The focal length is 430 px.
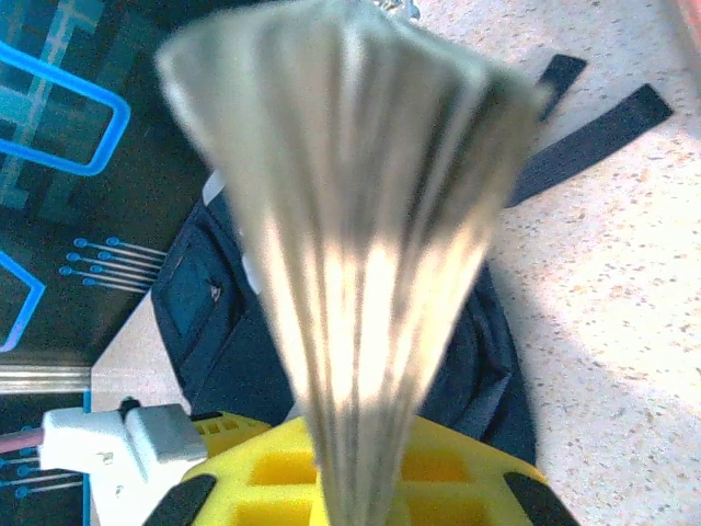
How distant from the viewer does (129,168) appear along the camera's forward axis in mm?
568

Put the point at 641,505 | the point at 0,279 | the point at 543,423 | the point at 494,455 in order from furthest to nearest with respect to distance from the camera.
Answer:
the point at 0,279 > the point at 543,423 > the point at 641,505 > the point at 494,455

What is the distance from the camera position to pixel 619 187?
25.4cm

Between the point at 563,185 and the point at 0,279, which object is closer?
the point at 563,185

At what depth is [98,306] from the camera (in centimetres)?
77.0

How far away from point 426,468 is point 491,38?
14.06 inches

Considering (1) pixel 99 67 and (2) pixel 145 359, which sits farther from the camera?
(2) pixel 145 359

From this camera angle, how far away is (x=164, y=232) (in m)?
0.68

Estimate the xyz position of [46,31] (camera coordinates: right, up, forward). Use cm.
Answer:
(-30.2, 23.4, 42.0)

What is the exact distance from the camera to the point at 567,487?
244 mm

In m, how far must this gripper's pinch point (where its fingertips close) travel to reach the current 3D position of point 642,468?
0.21

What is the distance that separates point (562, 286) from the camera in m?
0.27

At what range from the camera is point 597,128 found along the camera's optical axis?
0.866 feet

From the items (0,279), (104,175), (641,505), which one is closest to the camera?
(641,505)

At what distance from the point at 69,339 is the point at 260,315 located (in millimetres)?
668

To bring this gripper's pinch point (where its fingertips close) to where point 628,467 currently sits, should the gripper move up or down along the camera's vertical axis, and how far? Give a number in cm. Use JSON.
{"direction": "down", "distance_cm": 7.2}

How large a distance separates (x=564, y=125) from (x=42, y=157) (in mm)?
574

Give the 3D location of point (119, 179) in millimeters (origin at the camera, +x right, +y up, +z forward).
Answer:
(-315, 120, 577)

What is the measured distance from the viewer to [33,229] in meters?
0.60

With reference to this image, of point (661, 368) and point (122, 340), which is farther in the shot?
point (122, 340)

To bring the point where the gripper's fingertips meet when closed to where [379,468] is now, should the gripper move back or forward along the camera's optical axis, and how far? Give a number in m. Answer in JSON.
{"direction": "back", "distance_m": 0.037}

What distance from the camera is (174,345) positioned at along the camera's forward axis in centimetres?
45.7

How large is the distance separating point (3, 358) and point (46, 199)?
439mm

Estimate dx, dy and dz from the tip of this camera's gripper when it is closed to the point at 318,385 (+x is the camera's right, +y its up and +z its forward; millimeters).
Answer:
(-6, 20, -40)

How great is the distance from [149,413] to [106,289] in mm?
642

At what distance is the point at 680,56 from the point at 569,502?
263 millimetres

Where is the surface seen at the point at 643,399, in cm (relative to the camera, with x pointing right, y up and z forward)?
(15.6, -7.0, 22.6)
